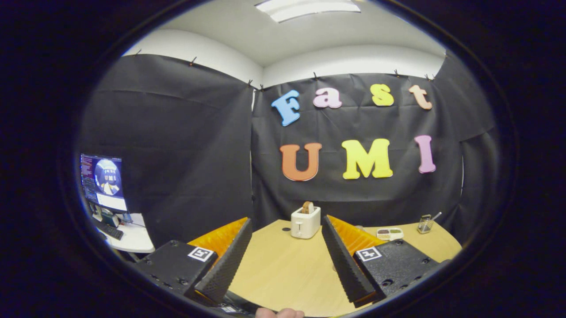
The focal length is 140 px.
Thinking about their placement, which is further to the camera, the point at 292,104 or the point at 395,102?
the point at 292,104

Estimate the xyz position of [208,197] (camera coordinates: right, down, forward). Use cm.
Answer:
(-56.1, 26.5, 89.7)

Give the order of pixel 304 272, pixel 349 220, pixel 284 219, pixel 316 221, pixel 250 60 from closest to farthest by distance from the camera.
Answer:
pixel 304 272 < pixel 316 221 < pixel 349 220 < pixel 284 219 < pixel 250 60

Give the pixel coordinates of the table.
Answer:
(283, 274)

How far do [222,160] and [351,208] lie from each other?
1037mm

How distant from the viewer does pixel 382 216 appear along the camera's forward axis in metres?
0.82

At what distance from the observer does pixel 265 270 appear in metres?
0.41

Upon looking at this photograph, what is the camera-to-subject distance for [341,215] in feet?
3.08

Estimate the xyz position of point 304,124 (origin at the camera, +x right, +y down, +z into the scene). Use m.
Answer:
(0.135, -0.369, 1.121)

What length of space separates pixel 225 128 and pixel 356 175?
1.08 meters

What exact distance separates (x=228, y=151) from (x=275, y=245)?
33.33 inches

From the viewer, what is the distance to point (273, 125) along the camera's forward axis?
1.25 m

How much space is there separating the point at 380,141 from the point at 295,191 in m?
0.78

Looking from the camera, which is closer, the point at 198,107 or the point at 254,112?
the point at 198,107

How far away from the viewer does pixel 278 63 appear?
1402mm

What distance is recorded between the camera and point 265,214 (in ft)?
3.85

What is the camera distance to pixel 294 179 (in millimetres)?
1107

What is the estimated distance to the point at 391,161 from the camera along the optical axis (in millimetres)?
837
